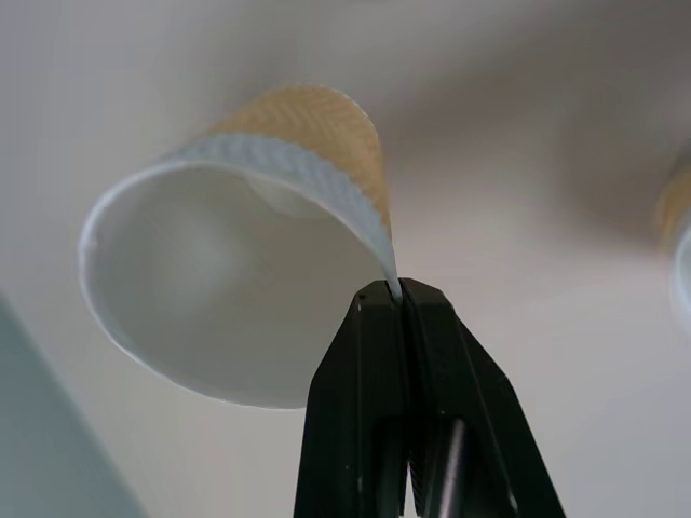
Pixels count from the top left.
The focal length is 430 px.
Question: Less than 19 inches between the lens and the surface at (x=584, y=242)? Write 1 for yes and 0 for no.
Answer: 1

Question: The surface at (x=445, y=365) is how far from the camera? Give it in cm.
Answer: 6.6 centimeters.

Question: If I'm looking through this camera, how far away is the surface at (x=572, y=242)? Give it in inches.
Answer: 9.0 inches.

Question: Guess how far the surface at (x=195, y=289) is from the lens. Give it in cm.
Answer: 12.8 centimeters.

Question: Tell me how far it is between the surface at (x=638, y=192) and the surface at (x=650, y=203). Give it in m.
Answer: 0.008 meters.

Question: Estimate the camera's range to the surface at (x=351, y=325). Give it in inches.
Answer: 3.0 inches.

